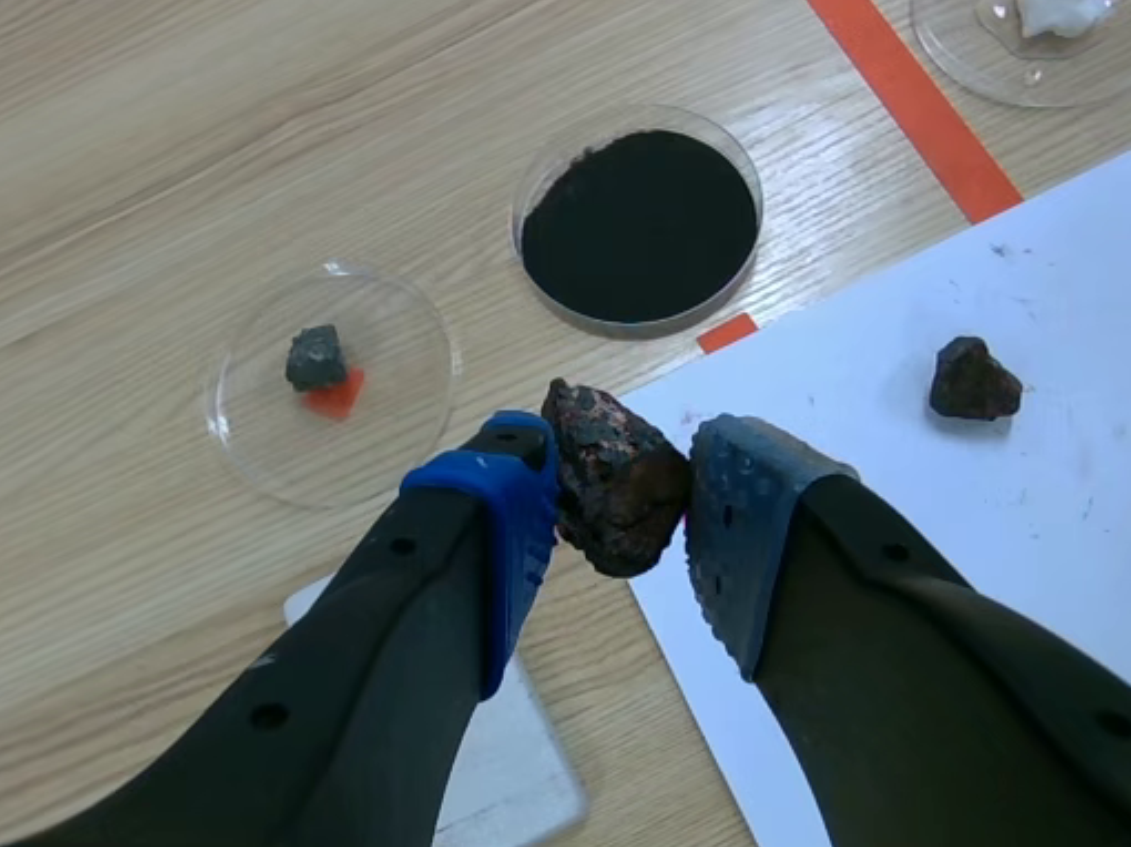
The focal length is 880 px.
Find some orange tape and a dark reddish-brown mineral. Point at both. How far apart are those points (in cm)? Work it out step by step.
Orange tape: pixel (972, 176), depth ≈ 30.1 cm
Dark reddish-brown mineral: pixel (972, 386), depth ≈ 26.4 cm
Offset across the image ≈ 7.9 cm
Depth offset = 30.1 − 26.4 = 3.7 cm
Total distance = √(offset across the image² + depth offset²) = √(7.9² + 3.7²) = 8.7 cm
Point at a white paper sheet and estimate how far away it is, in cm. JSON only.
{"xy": [1096, 513], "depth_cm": 26.3}
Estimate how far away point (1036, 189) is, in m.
0.296
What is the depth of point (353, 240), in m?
0.331
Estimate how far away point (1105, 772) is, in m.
0.066
